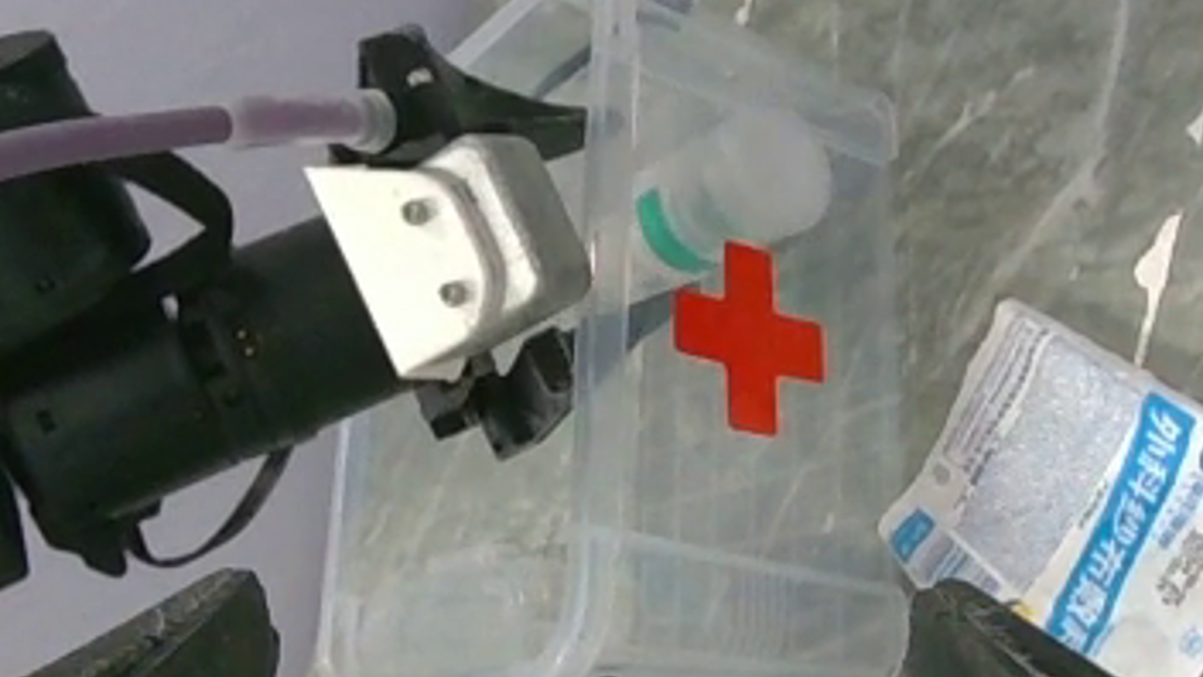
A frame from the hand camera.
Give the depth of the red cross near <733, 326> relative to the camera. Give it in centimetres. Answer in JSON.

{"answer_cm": 37.7}

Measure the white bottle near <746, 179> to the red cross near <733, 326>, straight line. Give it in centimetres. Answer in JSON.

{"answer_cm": 4.6}

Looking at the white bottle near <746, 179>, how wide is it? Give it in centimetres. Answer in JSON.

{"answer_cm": 3.1}

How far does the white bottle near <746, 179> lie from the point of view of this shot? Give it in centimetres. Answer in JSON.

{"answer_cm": 39.0}

